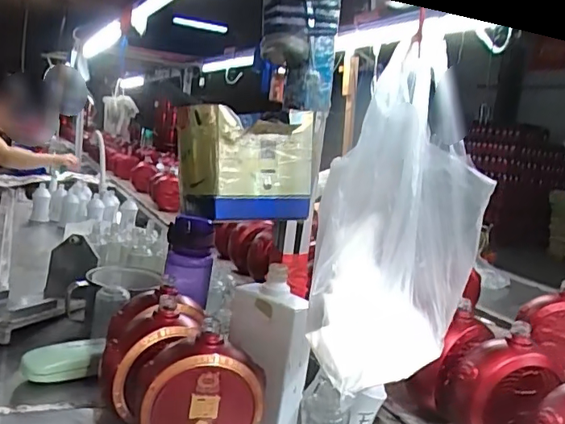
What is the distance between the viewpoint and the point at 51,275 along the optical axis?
41.76 inches

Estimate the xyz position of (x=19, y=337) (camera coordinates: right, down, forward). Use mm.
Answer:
(-399, 191, 808)

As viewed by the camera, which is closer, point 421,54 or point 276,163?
point 421,54

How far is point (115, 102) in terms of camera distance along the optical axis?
220.8 centimetres

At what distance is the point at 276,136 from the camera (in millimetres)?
662

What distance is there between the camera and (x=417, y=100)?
0.494 metres

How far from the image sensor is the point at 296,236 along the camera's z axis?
0.725m

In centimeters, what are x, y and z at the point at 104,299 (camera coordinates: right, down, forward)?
(-28.0, 13.7, 83.5)

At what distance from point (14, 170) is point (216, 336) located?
2.224 meters

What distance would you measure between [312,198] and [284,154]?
6.8cm

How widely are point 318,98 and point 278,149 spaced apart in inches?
5.01

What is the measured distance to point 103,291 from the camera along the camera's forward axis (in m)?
0.838

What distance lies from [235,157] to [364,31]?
1.577m

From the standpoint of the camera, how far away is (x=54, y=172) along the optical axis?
8.695 ft

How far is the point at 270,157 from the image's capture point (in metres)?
0.667

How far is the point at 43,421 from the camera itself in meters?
0.635

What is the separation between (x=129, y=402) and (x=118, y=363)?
1.83 inches

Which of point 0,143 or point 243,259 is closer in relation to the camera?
point 243,259

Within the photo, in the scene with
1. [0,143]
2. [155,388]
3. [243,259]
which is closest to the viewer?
[155,388]

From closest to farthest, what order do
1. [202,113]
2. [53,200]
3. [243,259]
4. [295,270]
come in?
[202,113] < [295,270] < [243,259] < [53,200]

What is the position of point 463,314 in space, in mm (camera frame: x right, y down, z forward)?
(246, 140, 724)

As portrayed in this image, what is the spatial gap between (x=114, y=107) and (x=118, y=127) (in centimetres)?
8.7

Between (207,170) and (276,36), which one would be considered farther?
(276,36)
